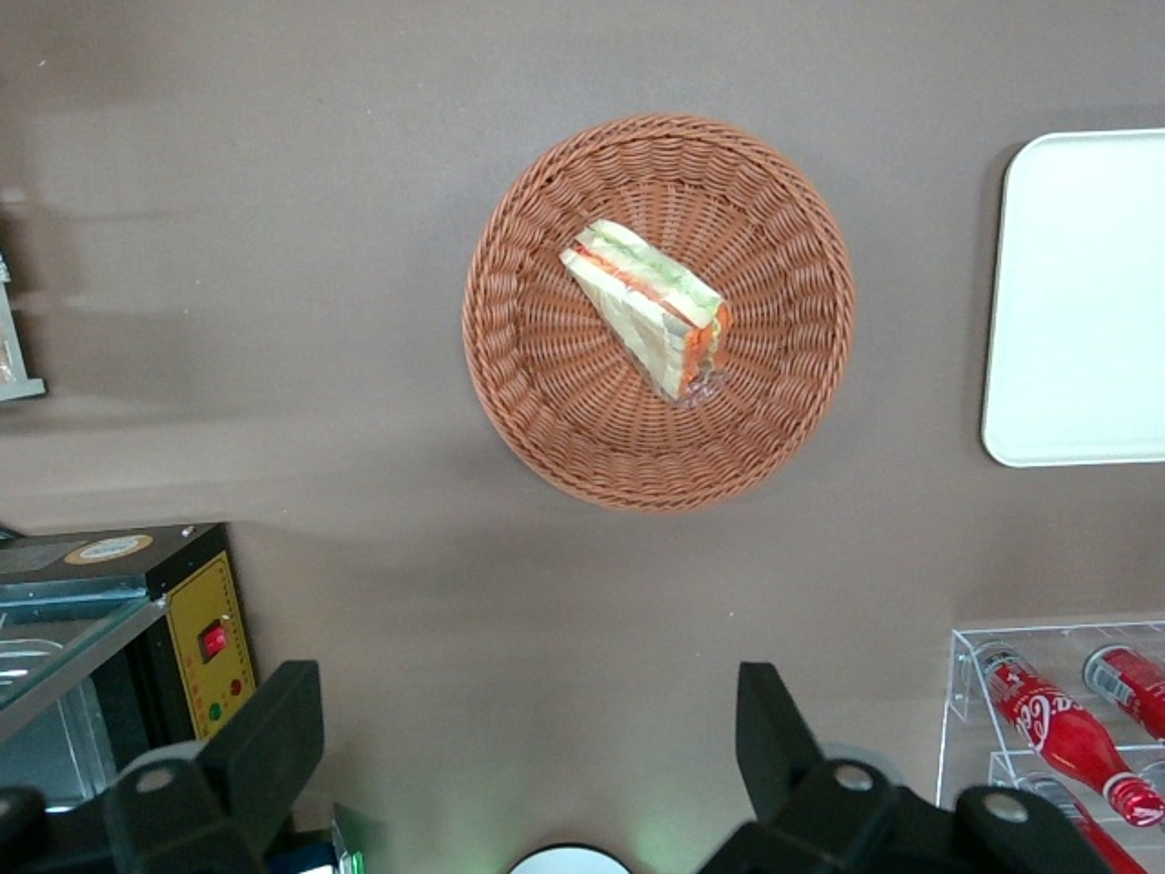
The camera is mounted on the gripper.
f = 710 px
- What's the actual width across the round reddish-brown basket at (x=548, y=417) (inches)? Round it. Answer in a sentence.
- The breadth of the round reddish-brown basket at (x=548, y=417) is about 11 in.
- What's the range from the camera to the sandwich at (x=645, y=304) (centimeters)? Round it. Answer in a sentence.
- From the viewpoint of this photo, the sandwich at (x=645, y=304) is 47 cm away.
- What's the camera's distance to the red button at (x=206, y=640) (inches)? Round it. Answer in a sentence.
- Looking through the camera, the red button at (x=206, y=640) is about 22 in away.
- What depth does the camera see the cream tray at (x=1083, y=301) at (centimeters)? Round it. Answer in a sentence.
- The cream tray at (x=1083, y=301) is at a depth of 57 cm.
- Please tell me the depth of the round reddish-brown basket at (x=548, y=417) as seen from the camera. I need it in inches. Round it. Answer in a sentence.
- Seen from the camera, the round reddish-brown basket at (x=548, y=417) lies at a depth of 23 in.
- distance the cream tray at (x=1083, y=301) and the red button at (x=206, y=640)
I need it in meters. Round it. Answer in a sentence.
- From the cream tray at (x=1083, y=301) to the red button at (x=206, y=640) it is 0.76 m.
